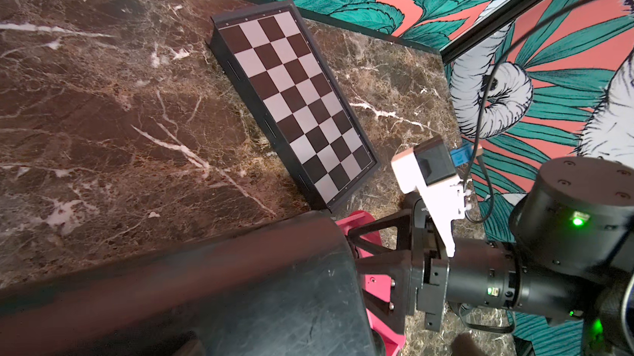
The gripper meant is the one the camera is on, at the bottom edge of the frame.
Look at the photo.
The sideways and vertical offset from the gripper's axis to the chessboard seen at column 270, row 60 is 0.068 m left and 0.098 m up.
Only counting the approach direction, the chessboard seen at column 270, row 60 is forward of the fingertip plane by 0.293 m.
